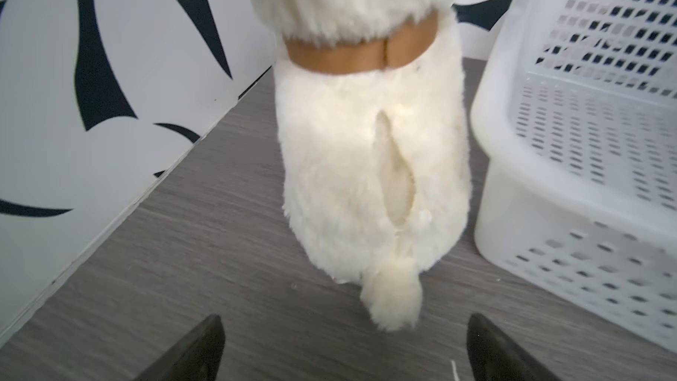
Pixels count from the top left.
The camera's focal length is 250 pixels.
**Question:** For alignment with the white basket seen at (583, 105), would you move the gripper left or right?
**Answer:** right

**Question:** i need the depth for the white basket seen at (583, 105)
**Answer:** ~0.279 metres

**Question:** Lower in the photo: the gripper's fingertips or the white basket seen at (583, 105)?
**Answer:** the gripper's fingertips

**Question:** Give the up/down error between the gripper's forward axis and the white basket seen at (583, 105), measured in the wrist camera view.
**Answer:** 0.039 metres up

